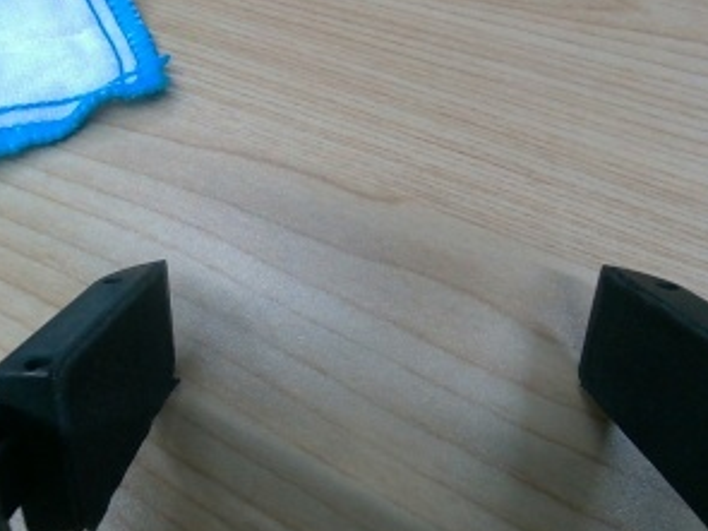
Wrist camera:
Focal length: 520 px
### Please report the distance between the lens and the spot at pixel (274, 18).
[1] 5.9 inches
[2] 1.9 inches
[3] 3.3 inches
[1] 5.9 inches

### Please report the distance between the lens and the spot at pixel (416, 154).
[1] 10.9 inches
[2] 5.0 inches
[2] 5.0 inches

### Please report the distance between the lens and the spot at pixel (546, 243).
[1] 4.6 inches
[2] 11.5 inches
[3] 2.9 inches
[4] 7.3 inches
[1] 4.6 inches

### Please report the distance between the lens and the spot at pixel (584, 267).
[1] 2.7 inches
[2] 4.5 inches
[2] 4.5 inches

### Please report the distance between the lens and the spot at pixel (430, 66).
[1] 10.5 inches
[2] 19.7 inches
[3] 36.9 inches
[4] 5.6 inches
[4] 5.6 inches

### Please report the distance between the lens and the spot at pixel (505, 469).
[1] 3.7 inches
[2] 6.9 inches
[1] 3.7 inches

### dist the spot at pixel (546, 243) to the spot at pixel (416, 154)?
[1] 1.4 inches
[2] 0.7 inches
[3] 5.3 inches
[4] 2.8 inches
[1] 1.4 inches

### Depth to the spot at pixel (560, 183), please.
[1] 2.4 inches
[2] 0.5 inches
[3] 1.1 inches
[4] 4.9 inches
[4] 4.9 inches

